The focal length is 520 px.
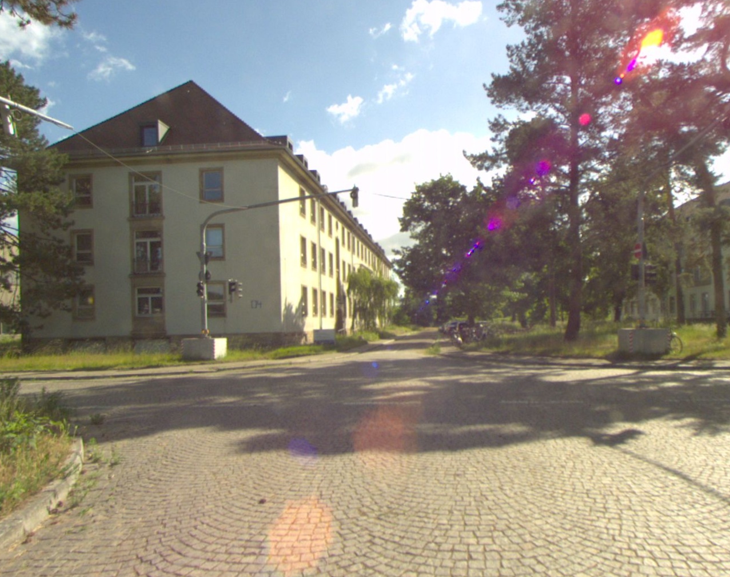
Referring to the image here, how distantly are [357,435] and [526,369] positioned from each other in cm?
1103

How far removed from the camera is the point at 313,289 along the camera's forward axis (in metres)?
39.2

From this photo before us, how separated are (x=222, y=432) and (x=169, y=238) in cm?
2726

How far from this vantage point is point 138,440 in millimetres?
8146

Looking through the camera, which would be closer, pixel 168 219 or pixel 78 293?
pixel 78 293

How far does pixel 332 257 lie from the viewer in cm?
4675

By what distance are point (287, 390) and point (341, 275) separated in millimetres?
37002

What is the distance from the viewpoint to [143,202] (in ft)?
117

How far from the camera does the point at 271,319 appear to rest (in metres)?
32.0

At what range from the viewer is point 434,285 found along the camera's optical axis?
131ft

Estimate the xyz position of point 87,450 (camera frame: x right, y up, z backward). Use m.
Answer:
(-3.83, -2.27, -7.49)

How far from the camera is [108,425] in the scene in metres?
9.35

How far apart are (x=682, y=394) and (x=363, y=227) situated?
59659 millimetres

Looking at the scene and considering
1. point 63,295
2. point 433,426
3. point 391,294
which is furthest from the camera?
point 391,294

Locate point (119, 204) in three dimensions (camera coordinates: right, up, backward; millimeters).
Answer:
(-14921, 5054, -33958)

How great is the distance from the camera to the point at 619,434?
727 cm

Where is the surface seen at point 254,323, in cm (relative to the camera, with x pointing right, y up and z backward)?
(-656, -219, -3218)

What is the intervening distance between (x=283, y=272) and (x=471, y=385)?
69.8 feet

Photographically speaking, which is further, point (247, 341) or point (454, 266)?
point (454, 266)

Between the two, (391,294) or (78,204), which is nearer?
(78,204)

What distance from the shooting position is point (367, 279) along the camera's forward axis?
50413mm

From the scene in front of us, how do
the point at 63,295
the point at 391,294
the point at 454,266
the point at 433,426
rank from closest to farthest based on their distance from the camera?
the point at 433,426, the point at 63,295, the point at 454,266, the point at 391,294

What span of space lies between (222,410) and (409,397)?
3879 mm
